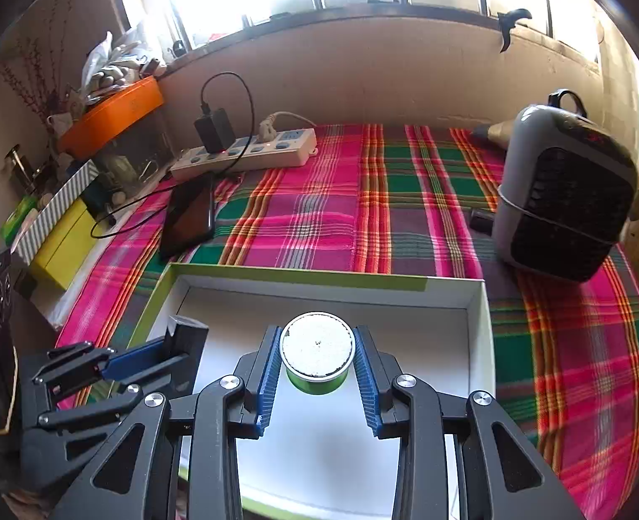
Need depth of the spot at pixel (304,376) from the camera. Approximately 10.0 centimeters.
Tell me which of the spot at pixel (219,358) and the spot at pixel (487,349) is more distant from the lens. The spot at pixel (219,358).
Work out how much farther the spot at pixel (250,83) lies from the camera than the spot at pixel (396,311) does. Approximately 22.2 centimeters.
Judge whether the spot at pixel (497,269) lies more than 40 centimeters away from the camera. No.
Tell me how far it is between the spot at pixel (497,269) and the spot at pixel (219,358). Approximately 23.1 centimeters.
